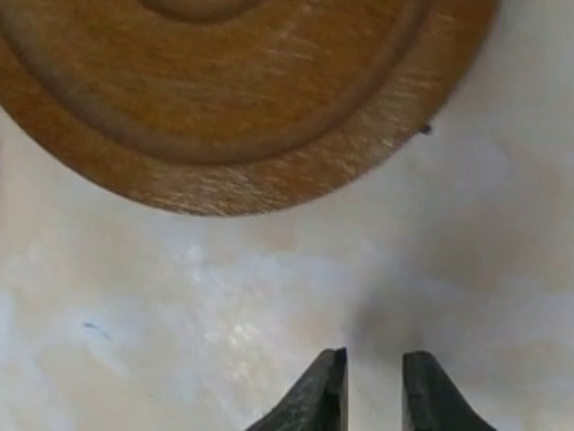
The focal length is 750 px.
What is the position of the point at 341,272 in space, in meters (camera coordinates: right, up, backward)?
(0.011, -0.011, -0.149)

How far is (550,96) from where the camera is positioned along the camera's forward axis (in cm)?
12.5

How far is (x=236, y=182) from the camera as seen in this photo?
140mm

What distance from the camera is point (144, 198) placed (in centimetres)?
14.7

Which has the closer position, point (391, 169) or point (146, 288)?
point (391, 169)

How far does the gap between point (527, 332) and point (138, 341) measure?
0.282 feet

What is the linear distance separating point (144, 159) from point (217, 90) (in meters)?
0.019

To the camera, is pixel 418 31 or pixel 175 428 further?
pixel 175 428

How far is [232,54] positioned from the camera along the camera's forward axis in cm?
13.6

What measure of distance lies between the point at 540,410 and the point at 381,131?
2.51 inches

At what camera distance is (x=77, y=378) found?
182 millimetres

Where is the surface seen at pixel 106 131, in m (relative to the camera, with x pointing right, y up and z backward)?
(-0.033, 0.016, -0.148)

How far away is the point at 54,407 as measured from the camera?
0.187 metres

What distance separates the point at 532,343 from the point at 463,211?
2.9cm

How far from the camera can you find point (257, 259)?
0.510 feet

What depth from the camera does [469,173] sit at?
134mm

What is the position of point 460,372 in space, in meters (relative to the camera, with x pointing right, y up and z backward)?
(0.034, -0.031, -0.145)

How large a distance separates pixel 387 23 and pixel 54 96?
0.215ft

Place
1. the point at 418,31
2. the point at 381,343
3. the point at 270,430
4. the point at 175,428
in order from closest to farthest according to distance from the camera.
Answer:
the point at 270,430 < the point at 418,31 < the point at 381,343 < the point at 175,428

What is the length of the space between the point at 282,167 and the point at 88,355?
7.4 cm

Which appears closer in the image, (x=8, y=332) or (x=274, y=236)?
(x=274, y=236)

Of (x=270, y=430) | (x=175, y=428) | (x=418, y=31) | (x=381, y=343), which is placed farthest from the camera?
(x=175, y=428)

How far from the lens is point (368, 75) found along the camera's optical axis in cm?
12.7
